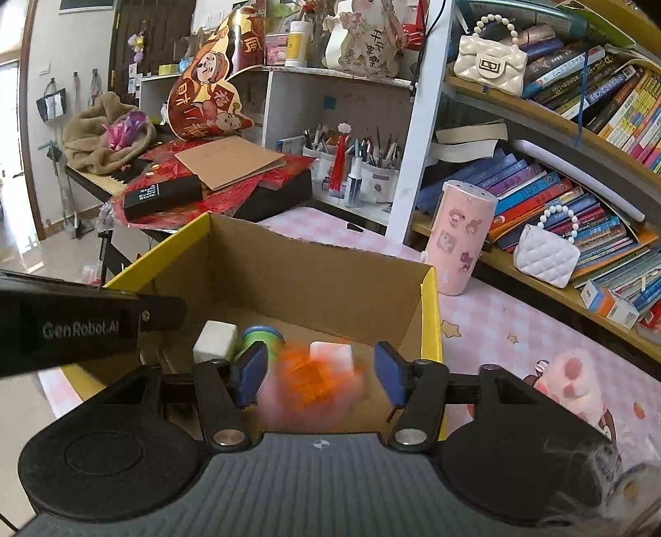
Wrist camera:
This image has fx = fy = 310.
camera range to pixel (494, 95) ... 39.2 cm
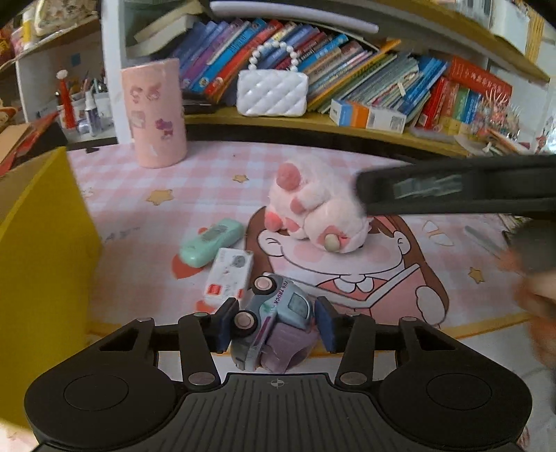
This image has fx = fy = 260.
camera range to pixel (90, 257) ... 21.0 cm
